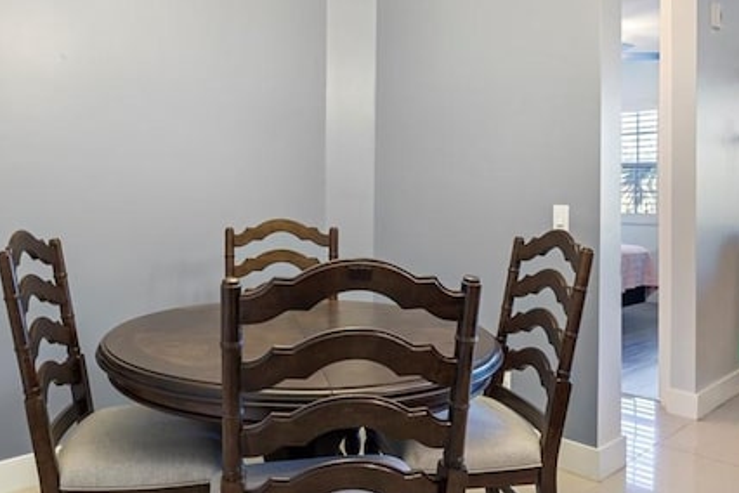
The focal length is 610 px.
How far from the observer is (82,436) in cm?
164

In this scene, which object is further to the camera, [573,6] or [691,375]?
[691,375]

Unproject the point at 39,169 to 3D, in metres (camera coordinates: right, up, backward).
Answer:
(-1.28, 0.30, -2.26)

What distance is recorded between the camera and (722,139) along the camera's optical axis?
3.54 metres

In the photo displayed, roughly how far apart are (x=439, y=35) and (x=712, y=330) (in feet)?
7.17

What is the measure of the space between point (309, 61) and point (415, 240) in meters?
1.10

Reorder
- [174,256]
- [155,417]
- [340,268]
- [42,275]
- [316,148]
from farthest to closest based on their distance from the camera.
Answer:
[316,148], [174,256], [42,275], [155,417], [340,268]

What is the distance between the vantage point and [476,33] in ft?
9.51

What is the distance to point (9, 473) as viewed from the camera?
2271 mm

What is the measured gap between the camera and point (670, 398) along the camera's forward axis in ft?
11.3

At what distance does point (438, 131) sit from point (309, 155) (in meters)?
0.69

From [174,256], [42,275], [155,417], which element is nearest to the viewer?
[155,417]

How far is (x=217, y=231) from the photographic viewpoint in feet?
9.35

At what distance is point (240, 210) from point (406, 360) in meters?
1.98

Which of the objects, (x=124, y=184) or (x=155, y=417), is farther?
(x=124, y=184)

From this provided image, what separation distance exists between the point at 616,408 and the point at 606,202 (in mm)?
869

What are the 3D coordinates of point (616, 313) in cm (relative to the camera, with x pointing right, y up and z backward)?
(102, -27, -268)

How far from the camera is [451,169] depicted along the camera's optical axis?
304 centimetres

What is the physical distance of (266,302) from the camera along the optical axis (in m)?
1.05

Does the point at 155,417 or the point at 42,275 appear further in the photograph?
the point at 42,275

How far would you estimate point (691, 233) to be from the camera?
331 centimetres

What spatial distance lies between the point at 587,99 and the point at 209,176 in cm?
168

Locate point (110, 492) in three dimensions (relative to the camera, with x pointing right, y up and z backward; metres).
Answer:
(-0.63, -0.60, -1.50)
